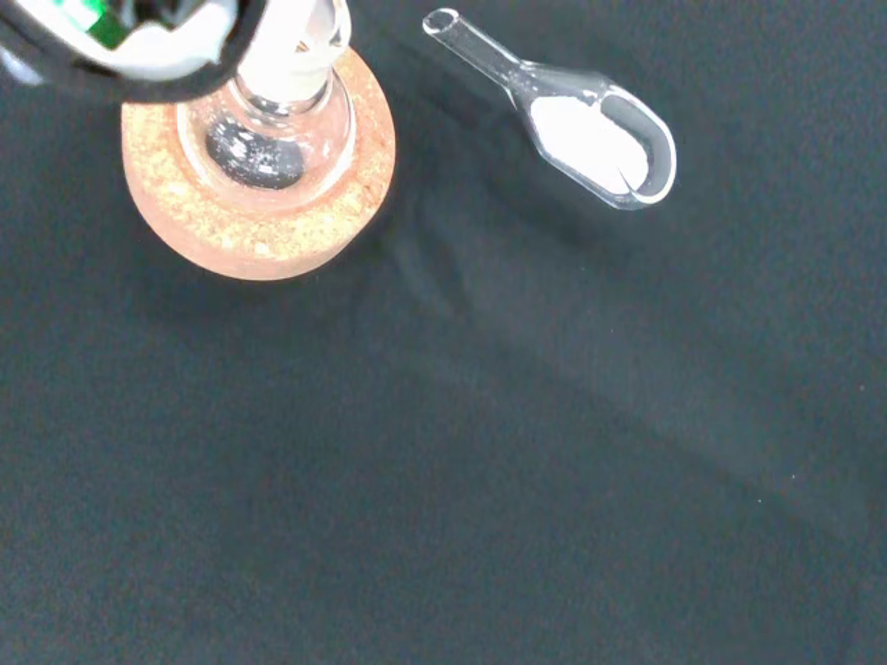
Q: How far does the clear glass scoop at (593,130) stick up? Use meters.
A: about 0.019 m
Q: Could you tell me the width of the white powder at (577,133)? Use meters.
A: about 0.022 m
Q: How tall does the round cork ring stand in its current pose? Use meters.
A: about 0.030 m
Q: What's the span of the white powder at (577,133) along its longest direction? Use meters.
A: about 0.051 m
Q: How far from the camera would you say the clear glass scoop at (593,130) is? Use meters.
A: about 0.312 m
